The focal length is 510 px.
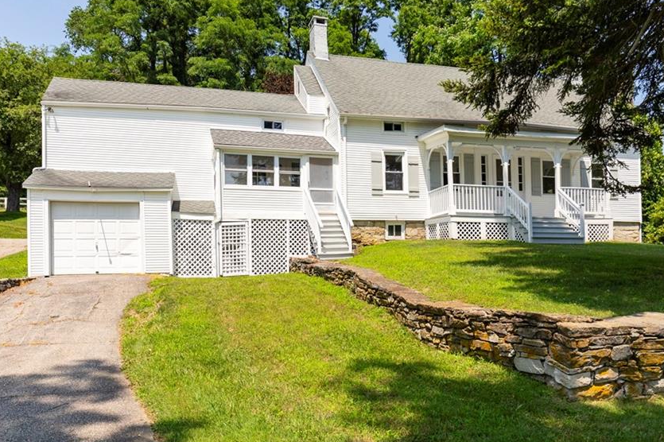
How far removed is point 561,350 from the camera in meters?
5.43

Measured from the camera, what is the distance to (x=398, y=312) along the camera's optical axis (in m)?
8.34

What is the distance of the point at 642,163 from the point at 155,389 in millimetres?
29353

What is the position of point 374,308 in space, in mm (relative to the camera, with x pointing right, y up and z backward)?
(781, -1574, -9182)

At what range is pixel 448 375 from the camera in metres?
5.94

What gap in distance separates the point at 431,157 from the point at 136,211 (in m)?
10.2

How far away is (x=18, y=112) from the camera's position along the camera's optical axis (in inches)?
1038

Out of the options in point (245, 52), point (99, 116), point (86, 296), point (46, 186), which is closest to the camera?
point (86, 296)

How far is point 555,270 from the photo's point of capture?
9.82 m

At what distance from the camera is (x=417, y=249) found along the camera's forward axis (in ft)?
45.6

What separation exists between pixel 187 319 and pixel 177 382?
2.69 meters

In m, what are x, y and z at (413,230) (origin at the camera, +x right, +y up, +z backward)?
(2.89, -0.33, -18.09)

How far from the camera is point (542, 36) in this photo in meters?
8.80

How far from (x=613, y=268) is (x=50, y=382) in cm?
974

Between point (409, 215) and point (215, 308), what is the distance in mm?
10183

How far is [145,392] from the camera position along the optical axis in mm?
5579

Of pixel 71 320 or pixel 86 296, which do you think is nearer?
pixel 71 320

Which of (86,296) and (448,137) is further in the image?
(448,137)

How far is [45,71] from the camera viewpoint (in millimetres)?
30188

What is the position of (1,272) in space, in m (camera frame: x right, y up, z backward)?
(-8.87, -1.39, -14.13)

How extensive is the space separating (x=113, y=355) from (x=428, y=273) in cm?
610

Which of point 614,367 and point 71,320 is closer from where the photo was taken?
point 614,367

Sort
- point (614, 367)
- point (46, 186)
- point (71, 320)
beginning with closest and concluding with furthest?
point (614, 367) < point (71, 320) < point (46, 186)
